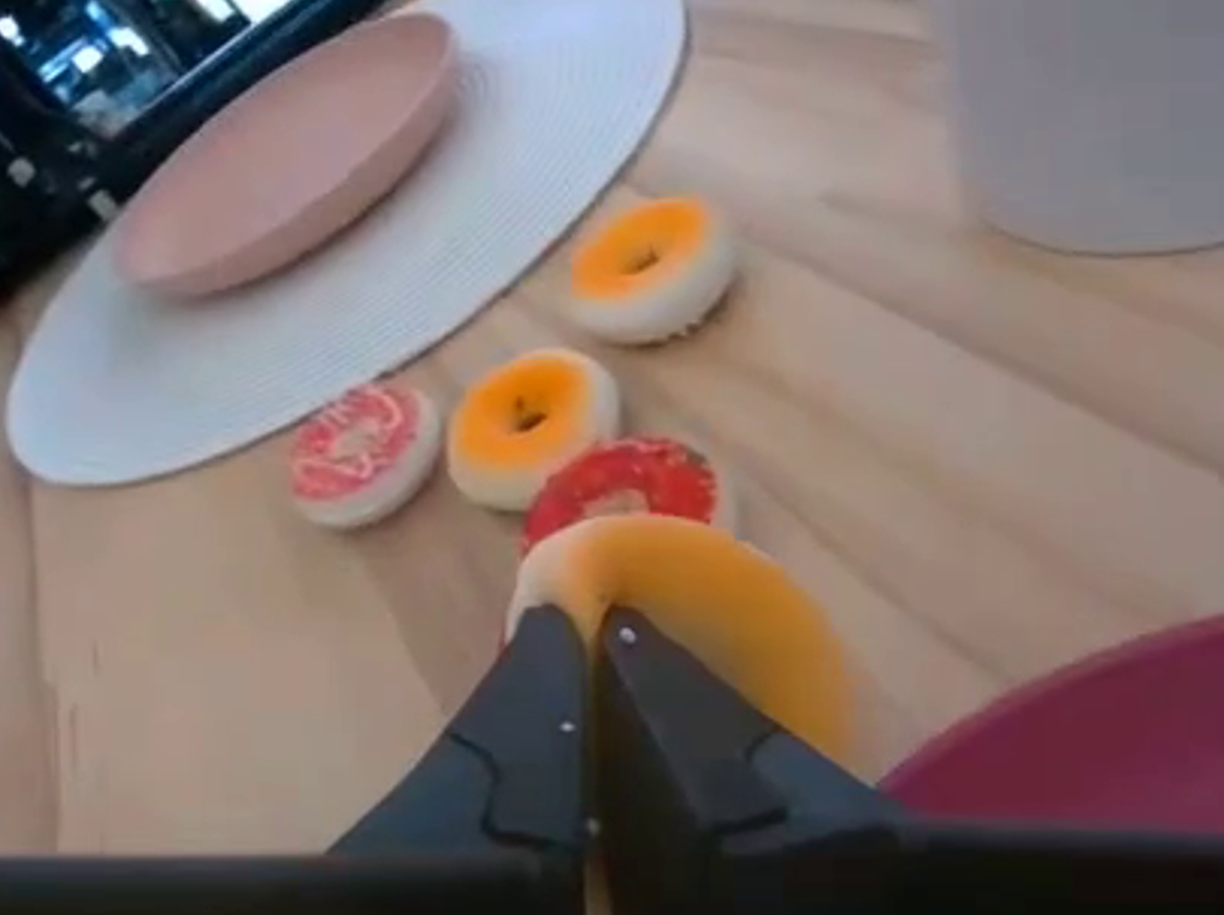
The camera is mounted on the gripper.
Query: is the orange-yellow donut @ (536, 415) thinner than 3 centimetres across
Return a boolean.
Result: false
Query: Tell me how far into the scene the orange-yellow donut @ (536, 415) sits, measured from the camera. Say it as you would aloud.
Result: twenty-six centimetres
